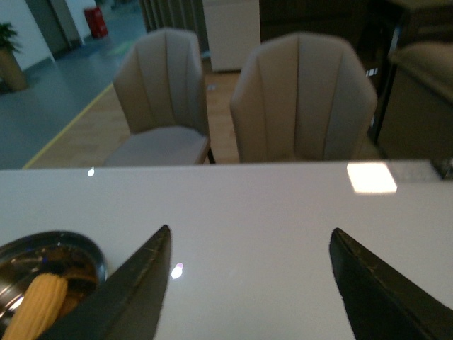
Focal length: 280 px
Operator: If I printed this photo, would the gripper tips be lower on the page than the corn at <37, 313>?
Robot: no
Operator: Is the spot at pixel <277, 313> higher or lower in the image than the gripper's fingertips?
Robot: lower
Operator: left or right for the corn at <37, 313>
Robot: left
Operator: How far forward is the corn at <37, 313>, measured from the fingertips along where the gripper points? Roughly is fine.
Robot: 16 cm
